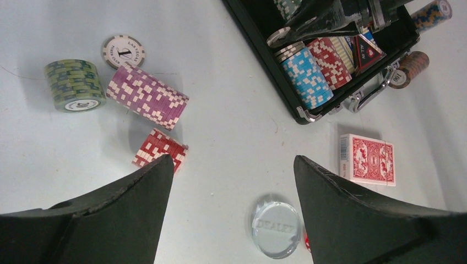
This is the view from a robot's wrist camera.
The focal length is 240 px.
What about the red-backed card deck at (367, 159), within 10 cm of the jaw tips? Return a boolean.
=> False
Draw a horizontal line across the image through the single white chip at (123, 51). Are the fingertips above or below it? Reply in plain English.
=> In the image, the fingertips are below the single white chip at (123, 51).
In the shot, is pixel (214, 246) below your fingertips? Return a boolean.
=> True.
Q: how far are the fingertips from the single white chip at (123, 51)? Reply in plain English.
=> From the fingertips, the distance to the single white chip at (123, 51) comes to 18.2 cm.
